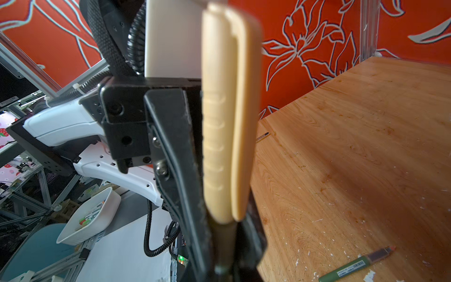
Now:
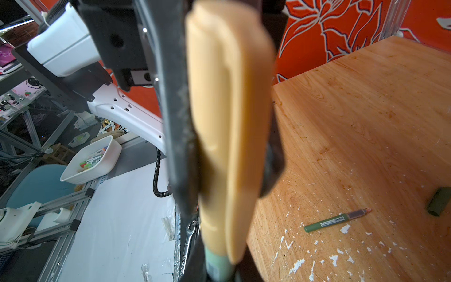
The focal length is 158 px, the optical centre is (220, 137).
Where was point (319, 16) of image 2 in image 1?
[296, 51]
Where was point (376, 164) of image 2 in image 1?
[387, 188]
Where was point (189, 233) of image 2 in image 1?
out of view
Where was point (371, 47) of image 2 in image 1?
[354, 69]
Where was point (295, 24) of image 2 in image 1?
[275, 60]
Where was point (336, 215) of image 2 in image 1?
[354, 259]
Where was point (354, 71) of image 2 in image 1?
[341, 93]
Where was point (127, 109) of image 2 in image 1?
[113, 164]
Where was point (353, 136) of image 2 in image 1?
[355, 159]
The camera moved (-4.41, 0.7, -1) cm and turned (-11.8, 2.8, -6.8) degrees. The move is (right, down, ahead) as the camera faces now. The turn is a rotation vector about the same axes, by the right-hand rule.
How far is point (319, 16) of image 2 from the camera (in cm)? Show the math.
Match in image 1: (296, 51)
Lens distortion: small, but non-square pixels can throw off triangulation
Depth by eye ≈ 53.8 cm
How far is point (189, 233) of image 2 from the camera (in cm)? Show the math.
Match in image 1: out of view, so can't triangulate
Depth by eye ≈ 38.7 cm
